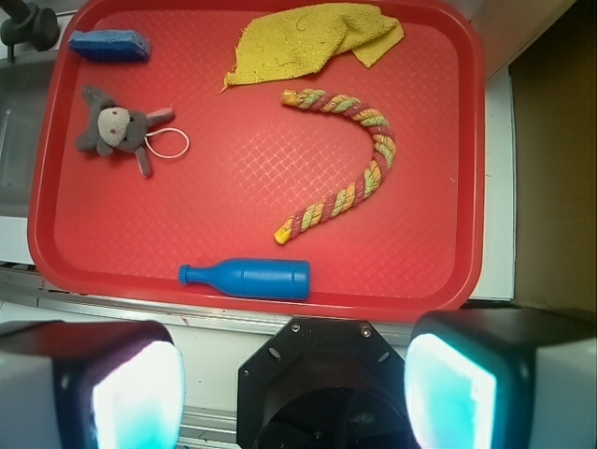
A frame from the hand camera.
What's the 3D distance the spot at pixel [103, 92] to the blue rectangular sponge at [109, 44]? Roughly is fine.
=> That's roughly 5 centimeters.
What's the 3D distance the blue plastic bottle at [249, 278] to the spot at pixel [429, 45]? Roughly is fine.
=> That's roughly 28 centimeters.
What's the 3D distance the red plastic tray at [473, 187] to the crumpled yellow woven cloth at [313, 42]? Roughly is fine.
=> That's roughly 19 centimeters.
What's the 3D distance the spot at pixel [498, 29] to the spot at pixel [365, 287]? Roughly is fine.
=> That's roughly 26 centimeters.
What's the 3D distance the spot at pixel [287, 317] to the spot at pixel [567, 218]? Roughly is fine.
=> That's roughly 24 centimeters.
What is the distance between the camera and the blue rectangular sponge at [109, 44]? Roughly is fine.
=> Estimated at 28 centimeters.
